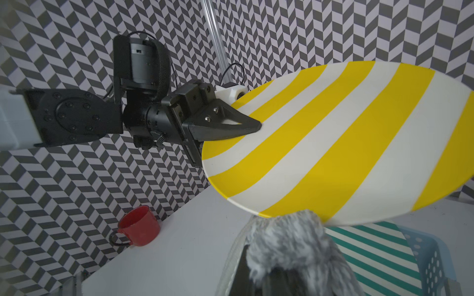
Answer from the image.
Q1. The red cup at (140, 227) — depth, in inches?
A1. 19.5

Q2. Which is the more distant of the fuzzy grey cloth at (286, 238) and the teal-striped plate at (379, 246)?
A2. teal-striped plate

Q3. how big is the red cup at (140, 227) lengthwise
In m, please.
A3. 0.129

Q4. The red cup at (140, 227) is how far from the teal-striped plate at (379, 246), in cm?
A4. 59.3

